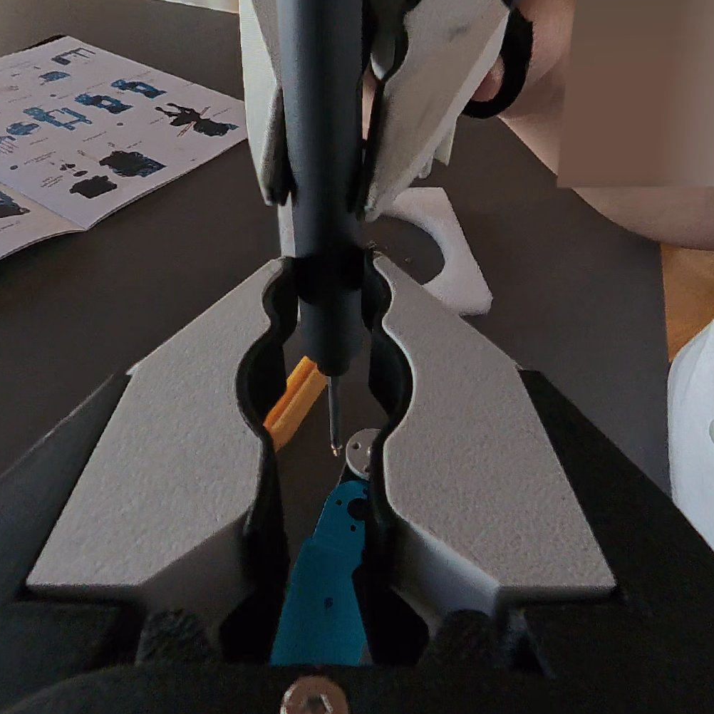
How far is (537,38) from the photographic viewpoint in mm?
227

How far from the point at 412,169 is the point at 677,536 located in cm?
8.8

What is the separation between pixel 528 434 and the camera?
85 millimetres

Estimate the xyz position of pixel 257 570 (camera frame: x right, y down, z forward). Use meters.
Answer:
(-0.013, 0.027, 0.077)

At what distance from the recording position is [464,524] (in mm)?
73

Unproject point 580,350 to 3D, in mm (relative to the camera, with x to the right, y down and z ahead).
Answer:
(122, -6, 322)

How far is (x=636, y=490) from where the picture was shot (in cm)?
7.8

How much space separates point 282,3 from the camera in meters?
0.100

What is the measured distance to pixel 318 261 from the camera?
0.426 feet

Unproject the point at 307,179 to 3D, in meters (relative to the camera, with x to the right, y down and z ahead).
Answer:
(-0.011, -0.039, 0.119)

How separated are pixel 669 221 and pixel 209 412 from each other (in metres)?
0.353

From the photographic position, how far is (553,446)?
0.084 m

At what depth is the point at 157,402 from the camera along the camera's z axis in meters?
0.089

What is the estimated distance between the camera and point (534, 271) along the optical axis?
0.366 m
